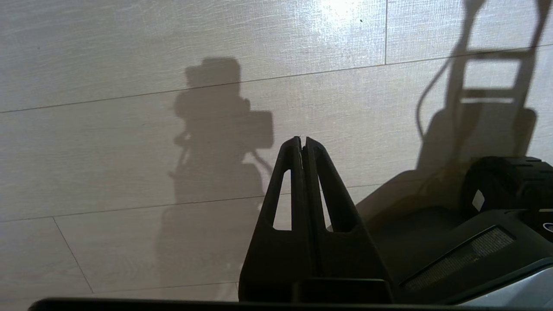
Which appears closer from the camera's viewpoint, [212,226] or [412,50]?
[412,50]

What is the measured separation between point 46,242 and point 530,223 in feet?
2.542

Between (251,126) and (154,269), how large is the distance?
37.3 cm

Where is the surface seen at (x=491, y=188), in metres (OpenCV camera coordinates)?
(0.292, 0.043, 0.379)

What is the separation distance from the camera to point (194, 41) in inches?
15.52

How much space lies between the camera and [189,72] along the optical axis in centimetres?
41.2

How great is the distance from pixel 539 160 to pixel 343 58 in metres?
0.310

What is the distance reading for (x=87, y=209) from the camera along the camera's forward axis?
515 millimetres

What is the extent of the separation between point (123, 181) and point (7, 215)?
255 millimetres

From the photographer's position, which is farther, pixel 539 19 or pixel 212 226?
pixel 212 226

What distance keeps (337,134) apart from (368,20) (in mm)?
166

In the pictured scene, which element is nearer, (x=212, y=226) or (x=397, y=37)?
(x=397, y=37)

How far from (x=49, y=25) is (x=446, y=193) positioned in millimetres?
670

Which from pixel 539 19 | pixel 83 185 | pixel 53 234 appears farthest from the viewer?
pixel 53 234

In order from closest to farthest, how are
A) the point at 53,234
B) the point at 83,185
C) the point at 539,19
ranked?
the point at 539,19 < the point at 83,185 < the point at 53,234

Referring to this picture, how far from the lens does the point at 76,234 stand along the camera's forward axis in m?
0.541

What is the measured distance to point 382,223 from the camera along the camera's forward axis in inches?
20.08

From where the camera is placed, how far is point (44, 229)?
53.9cm

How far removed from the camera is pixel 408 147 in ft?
1.491

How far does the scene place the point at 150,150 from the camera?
0.463 meters

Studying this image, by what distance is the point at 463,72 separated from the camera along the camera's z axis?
407 millimetres

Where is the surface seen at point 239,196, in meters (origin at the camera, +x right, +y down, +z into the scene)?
(-0.066, 0.068, 0.494)

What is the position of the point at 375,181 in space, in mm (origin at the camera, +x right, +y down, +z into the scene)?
(167, 40, 479)
